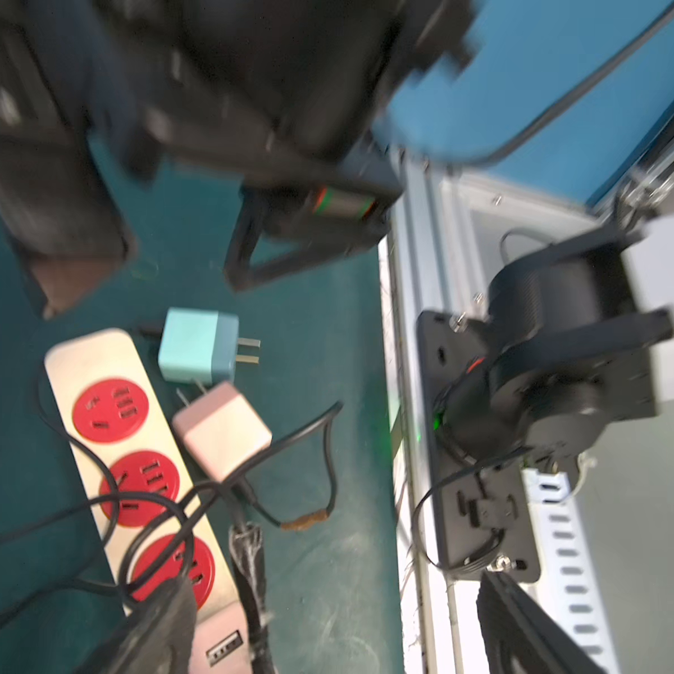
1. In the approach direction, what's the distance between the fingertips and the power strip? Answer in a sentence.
The fingertips would draw even with the power strip after a forward move of 4.3 in.
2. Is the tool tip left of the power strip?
no
